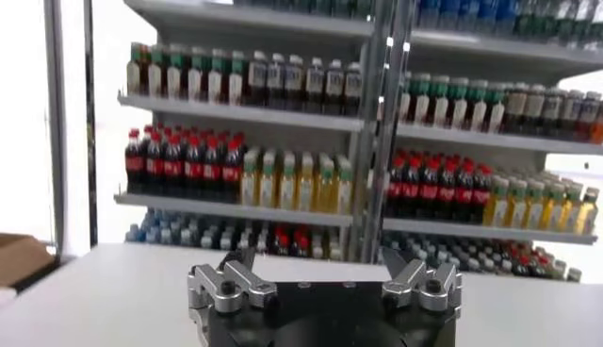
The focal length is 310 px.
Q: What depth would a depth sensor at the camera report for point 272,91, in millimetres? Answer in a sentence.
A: I'd estimate 1140 mm.
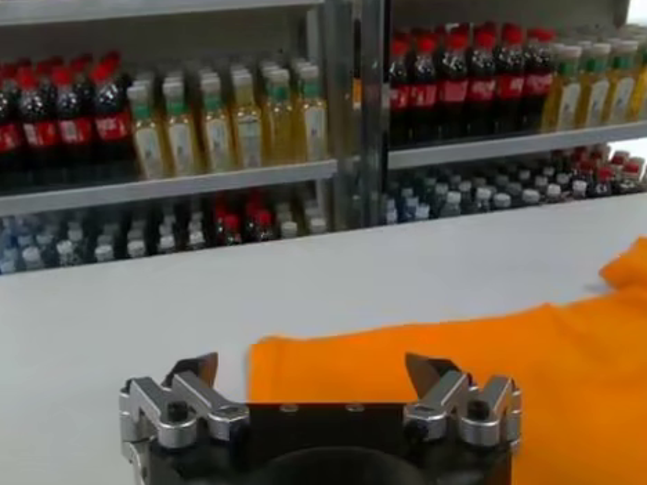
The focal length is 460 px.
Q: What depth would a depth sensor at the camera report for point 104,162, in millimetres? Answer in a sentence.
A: I'd estimate 938 mm.
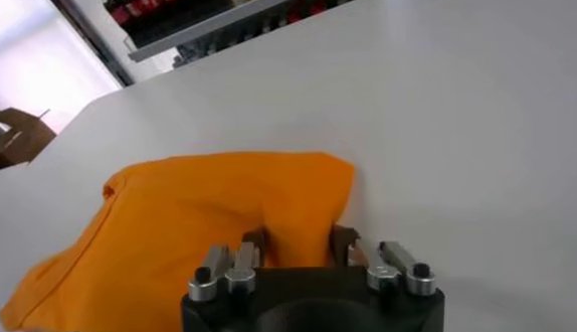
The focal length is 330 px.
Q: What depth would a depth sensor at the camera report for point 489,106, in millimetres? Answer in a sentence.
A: I'd estimate 259 mm.
